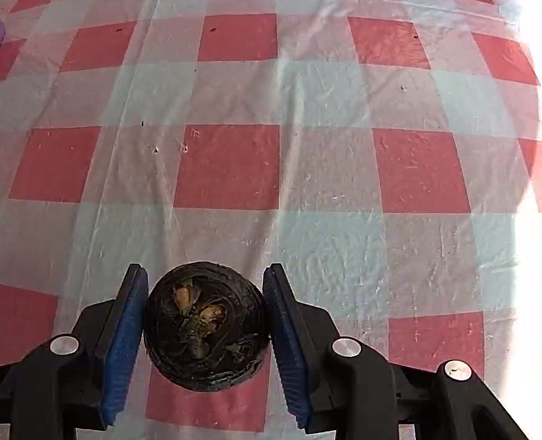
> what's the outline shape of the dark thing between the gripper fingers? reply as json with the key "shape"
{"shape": "round"}
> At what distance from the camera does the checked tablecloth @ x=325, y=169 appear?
It's 8 inches away.
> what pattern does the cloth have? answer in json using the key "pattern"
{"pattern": "checked"}
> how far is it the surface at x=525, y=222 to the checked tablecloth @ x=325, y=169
The distance is about 5 inches.
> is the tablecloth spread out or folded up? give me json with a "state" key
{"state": "spread out"}
